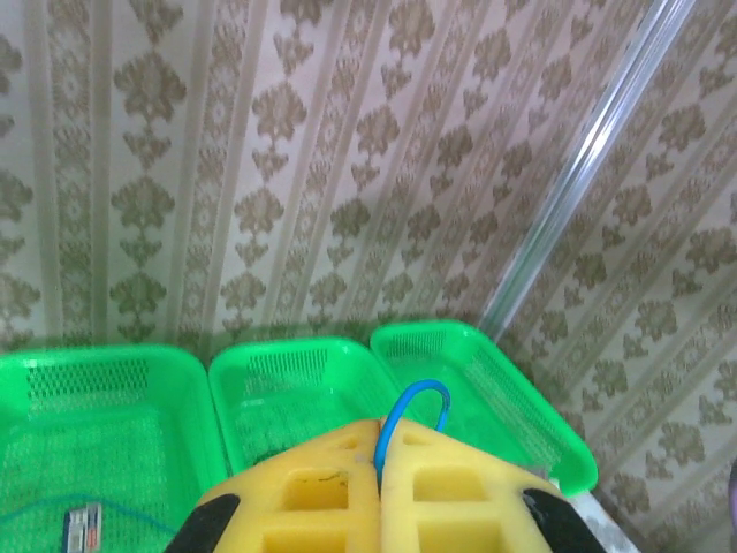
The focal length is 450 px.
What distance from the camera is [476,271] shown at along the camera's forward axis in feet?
2.943

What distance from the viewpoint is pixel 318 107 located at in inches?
21.95

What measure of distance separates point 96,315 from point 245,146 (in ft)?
0.980

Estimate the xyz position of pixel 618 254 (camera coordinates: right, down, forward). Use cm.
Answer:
(43.1, -4.1, 77.9)

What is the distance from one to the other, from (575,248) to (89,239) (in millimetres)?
791

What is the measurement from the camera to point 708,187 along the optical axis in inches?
26.08

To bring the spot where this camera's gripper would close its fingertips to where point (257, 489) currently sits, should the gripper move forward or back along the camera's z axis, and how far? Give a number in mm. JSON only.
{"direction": "back", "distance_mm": 28}

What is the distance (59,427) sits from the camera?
56.8cm

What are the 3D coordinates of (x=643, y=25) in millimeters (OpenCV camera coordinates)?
(432, -400, 707)

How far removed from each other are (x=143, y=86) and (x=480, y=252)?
62.3 centimetres

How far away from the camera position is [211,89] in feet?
1.613

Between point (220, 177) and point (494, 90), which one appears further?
point (494, 90)

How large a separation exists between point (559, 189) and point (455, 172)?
0.829 ft

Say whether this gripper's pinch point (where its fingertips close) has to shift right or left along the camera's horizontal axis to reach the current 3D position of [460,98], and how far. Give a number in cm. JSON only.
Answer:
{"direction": "right", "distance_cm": 12.4}

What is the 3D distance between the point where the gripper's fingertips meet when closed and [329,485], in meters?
0.023

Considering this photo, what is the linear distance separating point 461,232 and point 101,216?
0.557m

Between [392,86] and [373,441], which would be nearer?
[373,441]

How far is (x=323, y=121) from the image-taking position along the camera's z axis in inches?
22.47

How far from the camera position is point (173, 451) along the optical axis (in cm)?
58.5

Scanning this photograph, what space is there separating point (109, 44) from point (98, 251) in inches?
9.33

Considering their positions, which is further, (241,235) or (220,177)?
(241,235)

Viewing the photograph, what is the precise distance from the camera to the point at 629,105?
0.754 m

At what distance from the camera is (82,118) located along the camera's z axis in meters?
0.453

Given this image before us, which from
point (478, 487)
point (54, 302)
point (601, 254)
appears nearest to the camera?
point (478, 487)

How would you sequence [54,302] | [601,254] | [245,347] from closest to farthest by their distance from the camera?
[54,302] → [245,347] → [601,254]

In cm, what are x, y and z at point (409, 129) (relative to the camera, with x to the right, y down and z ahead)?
(5.2, -20.9, 63.4)

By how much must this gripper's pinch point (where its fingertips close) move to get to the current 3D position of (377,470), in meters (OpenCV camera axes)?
(-0.001, -0.004, -0.023)
